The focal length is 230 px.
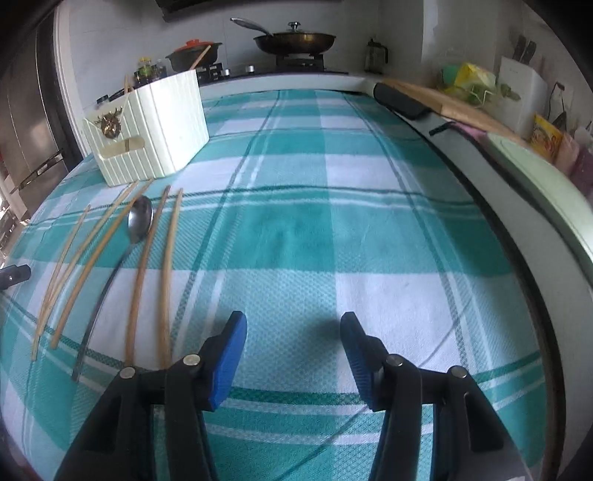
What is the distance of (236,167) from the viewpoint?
243mm

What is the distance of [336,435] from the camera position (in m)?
0.08

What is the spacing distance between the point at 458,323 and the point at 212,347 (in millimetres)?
143

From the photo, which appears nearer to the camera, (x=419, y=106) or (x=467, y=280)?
(x=467, y=280)

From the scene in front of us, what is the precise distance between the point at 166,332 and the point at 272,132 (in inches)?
12.06

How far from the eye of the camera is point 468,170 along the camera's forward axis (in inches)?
7.60

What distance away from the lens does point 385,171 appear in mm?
227

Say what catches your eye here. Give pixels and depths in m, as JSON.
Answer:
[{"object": "cream ribbed holder", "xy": [163, 126], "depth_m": 0.201}, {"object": "metal spoon", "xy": [139, 222], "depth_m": 0.173}]

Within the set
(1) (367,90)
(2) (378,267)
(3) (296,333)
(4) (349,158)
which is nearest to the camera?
(3) (296,333)

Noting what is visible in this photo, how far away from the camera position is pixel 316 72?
0.54 metres

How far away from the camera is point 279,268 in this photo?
15.0 centimetres

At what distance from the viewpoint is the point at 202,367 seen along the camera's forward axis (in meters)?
0.07

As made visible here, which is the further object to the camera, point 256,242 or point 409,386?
point 256,242

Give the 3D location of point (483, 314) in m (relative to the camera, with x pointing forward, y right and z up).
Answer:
(0.114, 0.134, -0.041)

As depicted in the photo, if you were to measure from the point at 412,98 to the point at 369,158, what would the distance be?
19.7 centimetres

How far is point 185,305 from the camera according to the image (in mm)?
135

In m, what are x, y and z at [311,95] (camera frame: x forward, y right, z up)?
(0.492, 0.051, 0.425)

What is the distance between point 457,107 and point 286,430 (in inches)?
17.97
